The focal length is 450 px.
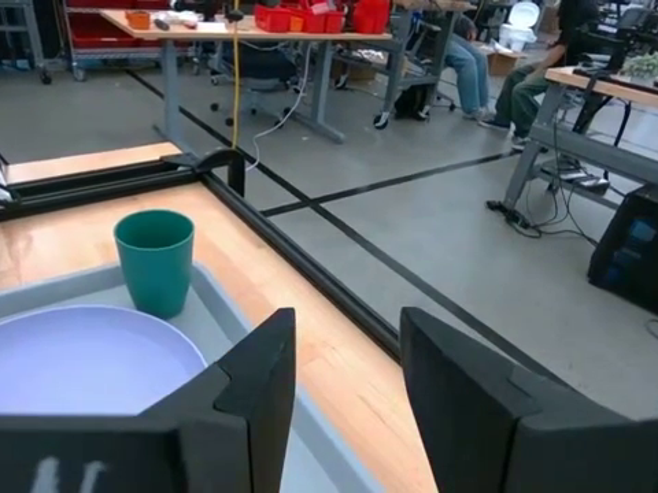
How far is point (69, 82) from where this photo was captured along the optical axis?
3715 mm

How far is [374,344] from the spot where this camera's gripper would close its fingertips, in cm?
39.7

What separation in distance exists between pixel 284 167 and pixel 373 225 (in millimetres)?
807

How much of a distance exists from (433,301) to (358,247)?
1.523 ft

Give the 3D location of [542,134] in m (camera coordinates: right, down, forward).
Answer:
(1.153, -0.607, 2.469)

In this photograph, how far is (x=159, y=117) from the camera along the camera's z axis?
3.28m

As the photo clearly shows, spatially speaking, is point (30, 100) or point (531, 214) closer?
point (531, 214)

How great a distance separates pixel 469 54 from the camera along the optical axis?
12.545ft

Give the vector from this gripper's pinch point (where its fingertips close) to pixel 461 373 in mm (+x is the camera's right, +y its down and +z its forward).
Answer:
(17, 2, -36)

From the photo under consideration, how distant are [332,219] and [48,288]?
1936 millimetres

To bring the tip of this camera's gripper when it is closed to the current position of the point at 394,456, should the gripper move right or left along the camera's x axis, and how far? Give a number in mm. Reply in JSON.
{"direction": "right", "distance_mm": 52}

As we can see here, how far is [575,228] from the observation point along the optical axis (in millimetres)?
2628

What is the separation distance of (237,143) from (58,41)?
2.26 meters

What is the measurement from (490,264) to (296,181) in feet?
3.92

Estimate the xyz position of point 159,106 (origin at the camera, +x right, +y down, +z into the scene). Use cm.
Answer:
(-136.5, -113.1, 348.6)

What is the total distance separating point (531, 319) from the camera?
1.87m

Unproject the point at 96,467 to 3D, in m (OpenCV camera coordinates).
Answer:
(-0.019, 0.018, 0.035)

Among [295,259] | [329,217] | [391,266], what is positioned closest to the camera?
[295,259]

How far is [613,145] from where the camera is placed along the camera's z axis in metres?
2.18

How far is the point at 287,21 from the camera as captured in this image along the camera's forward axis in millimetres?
2654

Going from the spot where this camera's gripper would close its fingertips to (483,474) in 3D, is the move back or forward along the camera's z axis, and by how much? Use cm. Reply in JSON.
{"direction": "back", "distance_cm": 4.2}

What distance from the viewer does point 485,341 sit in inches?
67.46

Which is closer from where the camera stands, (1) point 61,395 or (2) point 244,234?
(1) point 61,395

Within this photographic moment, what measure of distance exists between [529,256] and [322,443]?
7.161 feet

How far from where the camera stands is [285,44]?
3.52 meters

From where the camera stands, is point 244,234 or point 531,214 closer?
point 244,234

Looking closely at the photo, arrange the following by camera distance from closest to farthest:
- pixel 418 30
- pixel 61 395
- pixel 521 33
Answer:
pixel 61 395 → pixel 418 30 → pixel 521 33
